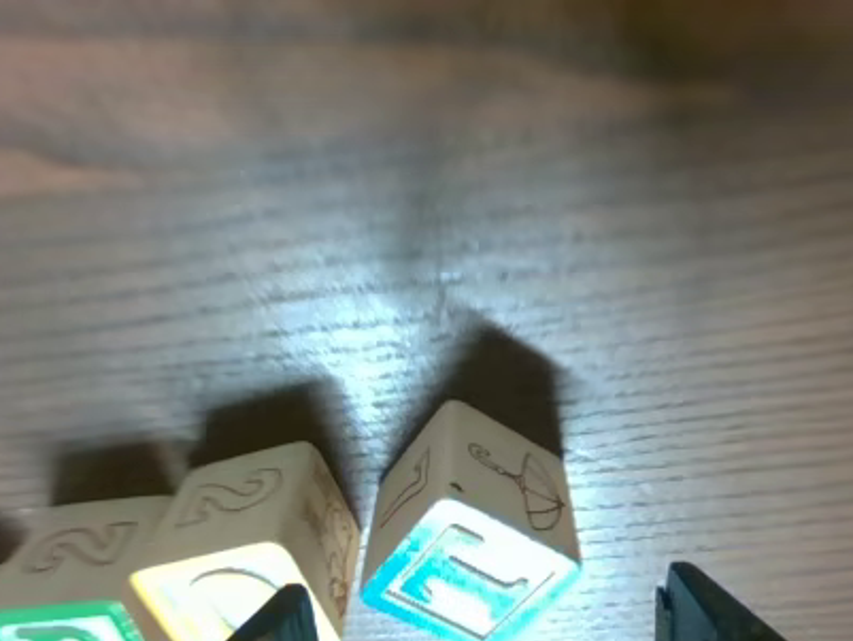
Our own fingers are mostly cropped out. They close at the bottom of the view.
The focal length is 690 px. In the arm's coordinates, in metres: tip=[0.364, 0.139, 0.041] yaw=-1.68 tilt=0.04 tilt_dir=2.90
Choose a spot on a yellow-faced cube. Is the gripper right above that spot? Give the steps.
Yellow-faced cube: pixel (258, 533)
Going straight down, the gripper lands at: (473, 521)
Gap right in the picture ≈ -0.039 m
Gap up in the picture ≈ -0.005 m
Picture right, in the arm's axes = (cos(yaw), sin(yaw)) = (cos(-1.68), sin(-1.68)) = (-0.109, -0.994)
Picture up, in the arm's axes = (-sin(yaw), cos(yaw)) = (0.994, -0.109)
Move = gap right * picture right + gap up * picture up = -0.039 * (-0.109, -0.994) + (-0.005) * (0.994, -0.109) = (-0.001, 0.039) m
Target = tip + move = (0.364, 0.139) + (-0.001, 0.039) = (0.363, 0.178) m
Distance to move = sqrt((-0.001)^2 + 0.039^2) = 0.039 m
Lined up (within 0.02 m)? 0.039 >= 0.02, so no
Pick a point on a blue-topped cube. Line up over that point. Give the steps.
Blue-topped cube: pixel (471, 554)
Going straight down, the gripper lands at: (473, 521)
Gap right in the picture ≈ 0.000 m
Gap up in the picture ≈ -0.007 m
Picture right, in the arm's axes = (cos(yaw), sin(yaw)) = (cos(-1.68), sin(-1.68)) = (-0.109, -0.994)
Picture up, in the arm's axes = (-sin(yaw), cos(yaw)) = (0.994, -0.109)
Move = gap right * picture right + gap up * picture up = 0.000 * (-0.109, -0.994) + (-0.007) * (0.994, -0.109) = (-0.007, 0.001) m
Target = tip + move = (0.364, 0.139) + (-0.007, 0.001) = (0.357, 0.140) m
Distance to move = sqrt((-0.007)^2 + 0.001^2) = 0.007 m
Lined up before the move (within 0.02 m)? 0.007 < 0.02, so yes
